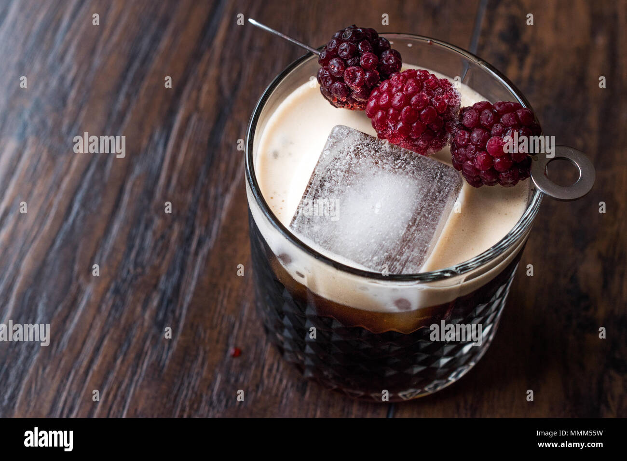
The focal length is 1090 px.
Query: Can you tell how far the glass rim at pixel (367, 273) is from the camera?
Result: Approximately 29.7 centimeters.
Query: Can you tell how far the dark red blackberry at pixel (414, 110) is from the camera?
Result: Approximately 31.0 centimeters.
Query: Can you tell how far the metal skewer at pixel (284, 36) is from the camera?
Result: Approximately 33.3 centimeters.
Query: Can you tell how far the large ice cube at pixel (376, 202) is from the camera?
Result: Approximately 31.8 centimeters.
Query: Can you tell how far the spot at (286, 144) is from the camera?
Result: Approximately 33.8 centimeters.
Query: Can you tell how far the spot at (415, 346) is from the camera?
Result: Approximately 34.1 centimeters.
